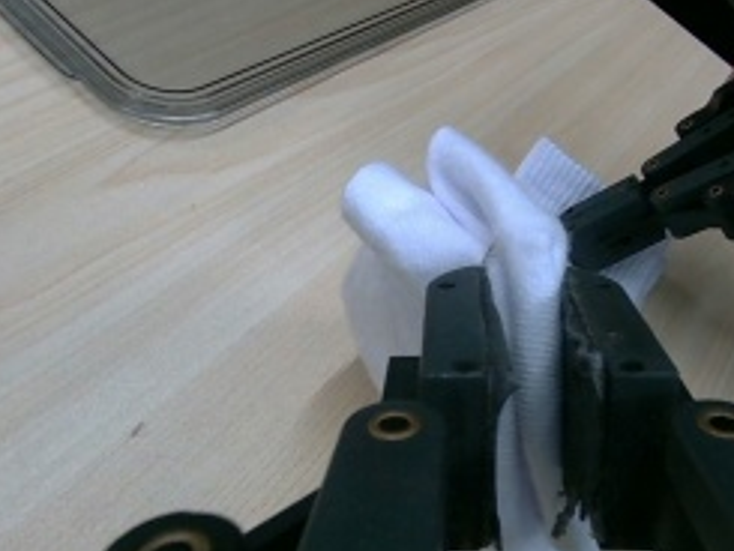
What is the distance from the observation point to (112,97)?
0.244 meters

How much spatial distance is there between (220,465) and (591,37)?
12.64 inches

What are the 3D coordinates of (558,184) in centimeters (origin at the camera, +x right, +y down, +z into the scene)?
(7.8, -3.7, 25.5)

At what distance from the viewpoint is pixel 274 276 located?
0.228 meters

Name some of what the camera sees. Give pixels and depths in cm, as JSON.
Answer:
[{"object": "sock", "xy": [462, 202], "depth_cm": 13.1}]

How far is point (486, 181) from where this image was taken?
125mm

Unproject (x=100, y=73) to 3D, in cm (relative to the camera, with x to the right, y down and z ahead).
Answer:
(-9.3, -7.2, 24.7)

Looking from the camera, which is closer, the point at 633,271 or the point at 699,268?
the point at 633,271

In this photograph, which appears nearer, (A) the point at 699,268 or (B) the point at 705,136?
(B) the point at 705,136

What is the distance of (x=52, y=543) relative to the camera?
0.563ft

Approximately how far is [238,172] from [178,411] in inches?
3.64

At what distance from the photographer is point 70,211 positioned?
22.1 cm

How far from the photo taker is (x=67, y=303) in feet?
0.672

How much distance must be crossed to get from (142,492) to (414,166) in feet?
0.526

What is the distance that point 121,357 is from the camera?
201 mm

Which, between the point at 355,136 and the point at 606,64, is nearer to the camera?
the point at 355,136

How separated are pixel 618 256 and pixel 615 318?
0.169 m

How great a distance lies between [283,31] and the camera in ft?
0.954
